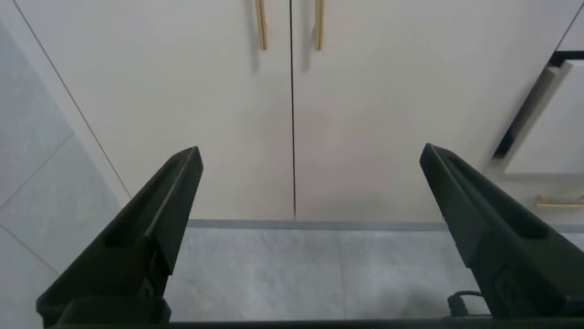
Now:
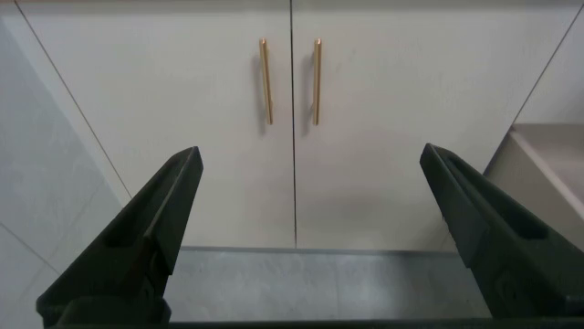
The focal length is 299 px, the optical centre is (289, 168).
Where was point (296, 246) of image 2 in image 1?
[295, 218]
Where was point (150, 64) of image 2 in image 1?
out of view
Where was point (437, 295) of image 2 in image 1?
[452, 272]
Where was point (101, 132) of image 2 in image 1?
[65, 70]
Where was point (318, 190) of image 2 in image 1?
[320, 145]
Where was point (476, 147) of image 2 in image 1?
[506, 86]
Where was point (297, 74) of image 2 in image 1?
out of view
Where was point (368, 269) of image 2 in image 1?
[374, 245]
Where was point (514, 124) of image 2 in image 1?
[553, 53]
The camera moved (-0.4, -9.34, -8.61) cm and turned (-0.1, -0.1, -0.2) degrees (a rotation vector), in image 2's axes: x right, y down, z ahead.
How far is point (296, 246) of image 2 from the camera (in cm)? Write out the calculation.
Match in image 1: (295, 218)
Lens distortion: small
Corrected for the turn = (295, 218) rotated by (0.1, 0.1, 0.2) degrees = (295, 217)
Parallax in y = 217 - 246 = -29 px
Pixels from centre = 217 - 168 = 49 px
Depth = (focal length * move down - pixels from centre * move ahead) / parallax = (299 * (-9.34) - 49 * (-8.61)) / (-29) = (-2792.66 - (-421.89)) / (-29) = -2370.77 / (-29) = 81.8 cm
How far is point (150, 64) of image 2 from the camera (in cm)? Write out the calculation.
Match in image 1: out of view, so can't triangulate
Estimated depth ~ 47.0 cm
